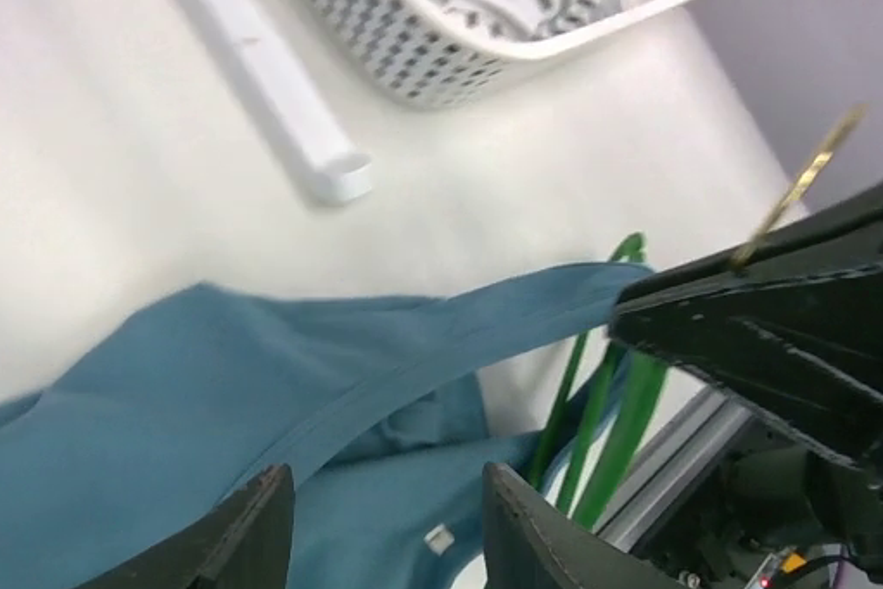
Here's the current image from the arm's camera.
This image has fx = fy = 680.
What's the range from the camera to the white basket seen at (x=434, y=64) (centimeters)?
The depth of the white basket is 36.0 cm.

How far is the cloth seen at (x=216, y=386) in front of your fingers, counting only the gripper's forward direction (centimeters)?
Along the gripper's pointing direction, the cloth lies ahead of the fingertips by 11.0 cm.

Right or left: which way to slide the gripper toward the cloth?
To reach the cloth, the hand has to go left.

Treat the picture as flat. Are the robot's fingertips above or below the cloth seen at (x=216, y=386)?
In the picture, the robot's fingertips are below the cloth seen at (x=216, y=386).

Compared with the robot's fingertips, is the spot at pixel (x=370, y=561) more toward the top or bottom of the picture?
The spot at pixel (x=370, y=561) is nearer the bottom of the picture than the robot's fingertips.

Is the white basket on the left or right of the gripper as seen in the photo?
Horizontally, the white basket is offset from the gripper to the right.

